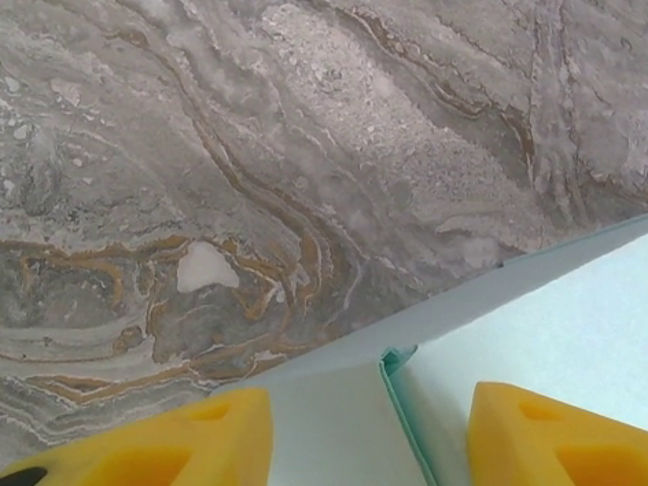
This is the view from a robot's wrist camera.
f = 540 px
From where this photo was taken, how far away is the surface at 312,100 (metres)? -> 0.228
Depth comparison between the box at 575,338 and the surface at 254,6: which is farther? -> surface at 254,6
Could you work out the distance between the surface at 312,100 and the box at 575,338 (metres)? -> 0.151
